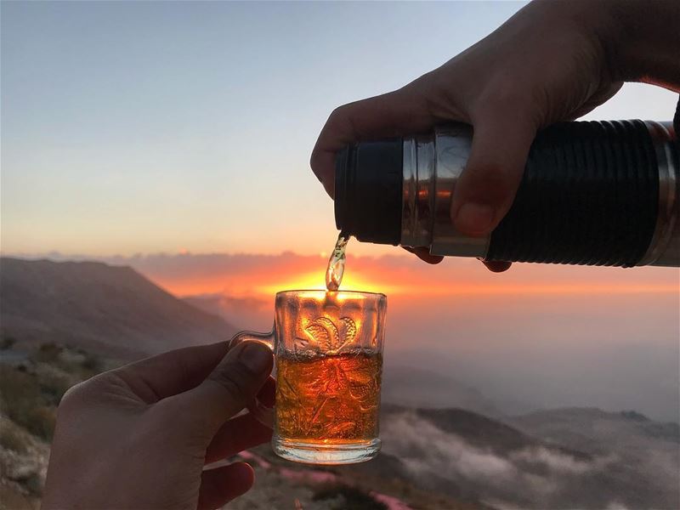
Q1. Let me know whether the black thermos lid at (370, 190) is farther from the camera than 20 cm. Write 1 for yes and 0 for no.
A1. 1

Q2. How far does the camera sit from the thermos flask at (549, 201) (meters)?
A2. 0.504 m.

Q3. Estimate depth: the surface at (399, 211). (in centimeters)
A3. 50.9 cm.

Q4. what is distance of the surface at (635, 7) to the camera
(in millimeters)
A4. 504 mm.

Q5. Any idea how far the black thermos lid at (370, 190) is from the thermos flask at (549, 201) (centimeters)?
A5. 9.6 cm.

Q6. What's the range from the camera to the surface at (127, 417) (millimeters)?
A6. 546 mm.

